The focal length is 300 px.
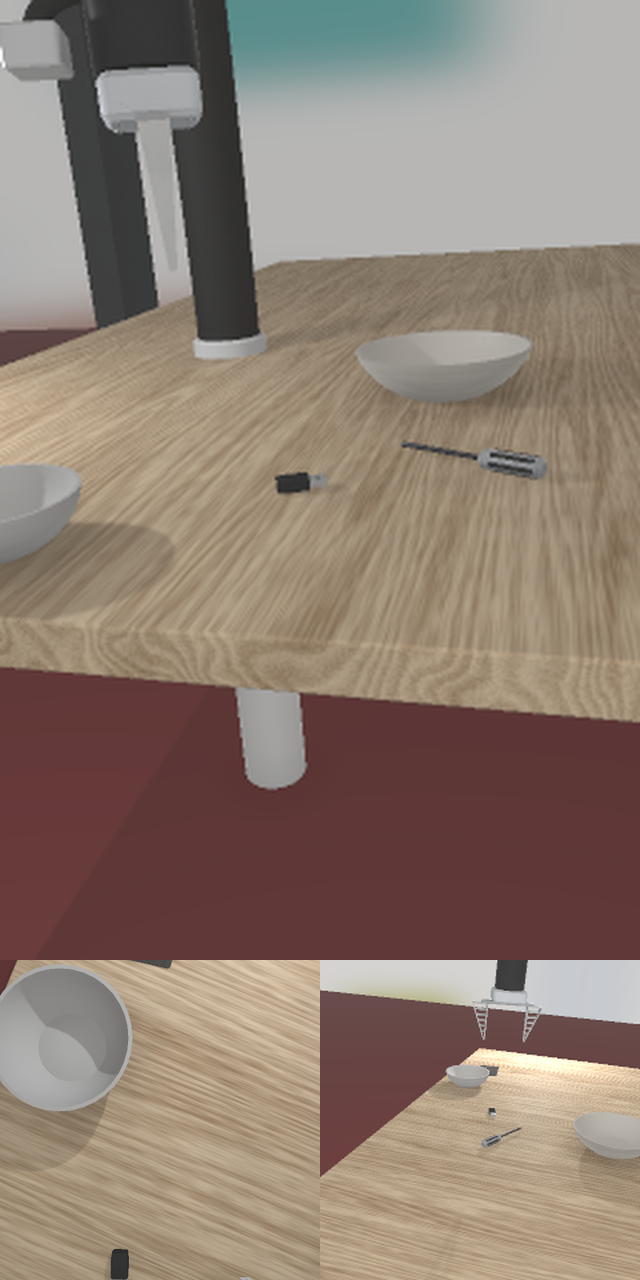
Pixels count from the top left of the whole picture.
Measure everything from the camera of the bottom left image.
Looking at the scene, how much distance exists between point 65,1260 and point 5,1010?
214 mm

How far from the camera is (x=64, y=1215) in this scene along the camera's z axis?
266 millimetres

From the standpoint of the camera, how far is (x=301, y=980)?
10.23 inches

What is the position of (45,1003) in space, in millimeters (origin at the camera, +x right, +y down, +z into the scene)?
(-96, -97, 252)

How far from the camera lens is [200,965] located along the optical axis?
26.2cm

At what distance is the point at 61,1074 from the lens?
0.261 meters

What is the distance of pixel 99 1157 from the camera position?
0.868ft

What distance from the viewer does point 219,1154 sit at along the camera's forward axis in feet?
0.861

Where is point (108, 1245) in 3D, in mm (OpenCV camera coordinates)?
(-45, 110, 265)

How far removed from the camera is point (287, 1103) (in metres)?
0.261

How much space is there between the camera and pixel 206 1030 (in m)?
0.262
